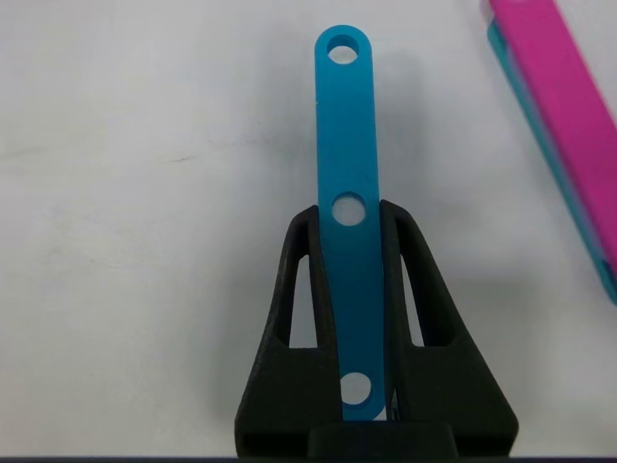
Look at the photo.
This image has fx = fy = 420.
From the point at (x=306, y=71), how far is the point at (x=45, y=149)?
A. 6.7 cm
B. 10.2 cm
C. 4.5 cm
B. 10.2 cm
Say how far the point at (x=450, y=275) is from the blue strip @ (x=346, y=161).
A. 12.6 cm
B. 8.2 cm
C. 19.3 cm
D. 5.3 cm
D. 5.3 cm
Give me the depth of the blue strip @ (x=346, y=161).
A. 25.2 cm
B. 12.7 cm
B. 12.7 cm
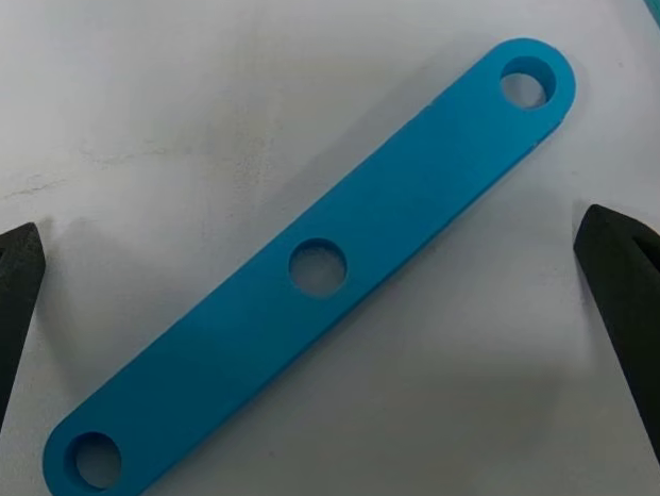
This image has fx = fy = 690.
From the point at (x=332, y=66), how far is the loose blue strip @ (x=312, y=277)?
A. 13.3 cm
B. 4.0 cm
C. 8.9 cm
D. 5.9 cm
B. 4.0 cm
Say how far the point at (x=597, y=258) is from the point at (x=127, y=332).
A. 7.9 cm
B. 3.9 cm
A. 7.9 cm
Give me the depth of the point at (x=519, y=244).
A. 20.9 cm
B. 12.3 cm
B. 12.3 cm
